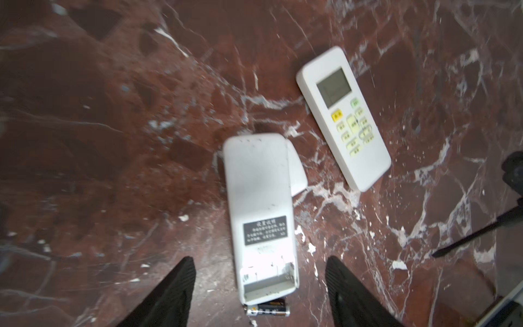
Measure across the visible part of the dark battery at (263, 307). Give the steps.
Physical span ~ 4.4 cm
Edge pixels: (243, 307), (289, 307)
Apparent span = 289 - 243 = 46 px
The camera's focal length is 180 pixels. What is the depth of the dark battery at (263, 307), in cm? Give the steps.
Depth = focal length * physical span / apparent span = 180 * 4.4 / 46 = 17.2 cm
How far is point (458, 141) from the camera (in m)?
0.268
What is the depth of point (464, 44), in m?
0.273
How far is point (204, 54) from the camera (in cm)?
15.5
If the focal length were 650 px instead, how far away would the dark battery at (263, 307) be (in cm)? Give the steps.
Depth = focal length * physical span / apparent span = 650 * 4.4 / 46 = 62.2 cm
